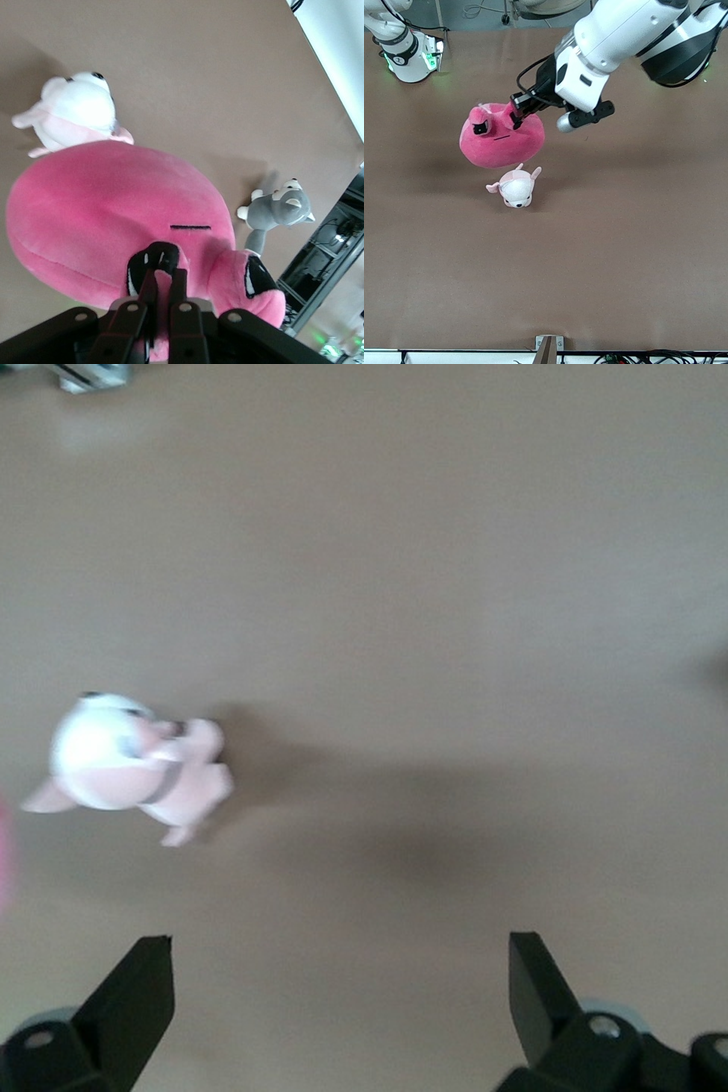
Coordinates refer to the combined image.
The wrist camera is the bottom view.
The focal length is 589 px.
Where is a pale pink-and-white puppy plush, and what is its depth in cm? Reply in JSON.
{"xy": [133, 766], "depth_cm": 54.3}
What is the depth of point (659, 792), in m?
0.55
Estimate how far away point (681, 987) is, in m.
0.56
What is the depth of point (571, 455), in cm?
54.7
